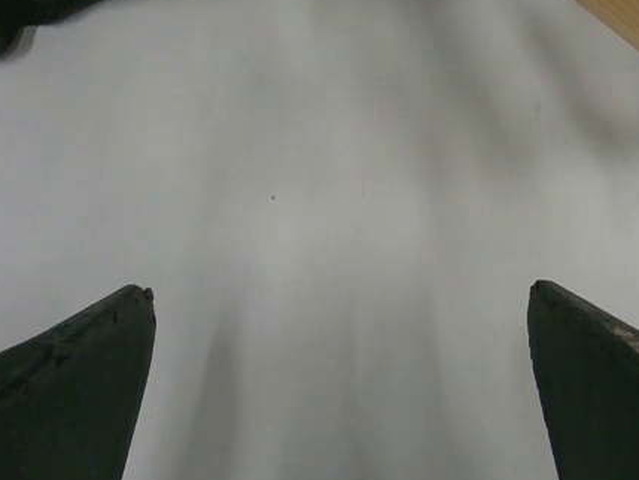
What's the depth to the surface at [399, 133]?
0.237 m, roughly.
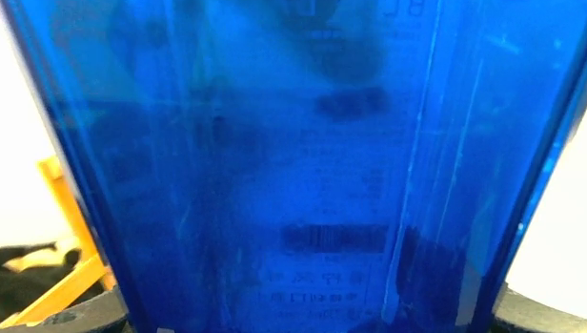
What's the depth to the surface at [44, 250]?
0.591 m, roughly.
